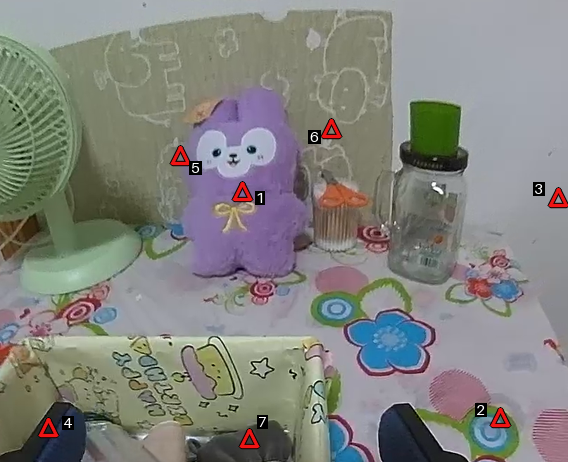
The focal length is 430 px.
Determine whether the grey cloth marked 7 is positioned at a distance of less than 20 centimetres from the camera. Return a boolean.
false
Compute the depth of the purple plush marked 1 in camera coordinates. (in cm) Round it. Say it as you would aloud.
forty-six centimetres
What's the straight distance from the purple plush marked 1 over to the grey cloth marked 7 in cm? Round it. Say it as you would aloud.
twenty-eight centimetres
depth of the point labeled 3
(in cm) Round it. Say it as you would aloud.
fifty-four centimetres
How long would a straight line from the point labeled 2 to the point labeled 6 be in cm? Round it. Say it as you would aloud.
thirty-nine centimetres
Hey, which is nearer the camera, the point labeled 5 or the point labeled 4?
the point labeled 4
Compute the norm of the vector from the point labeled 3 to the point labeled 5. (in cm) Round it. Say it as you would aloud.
fifty-four centimetres
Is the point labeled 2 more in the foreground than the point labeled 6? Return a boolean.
true
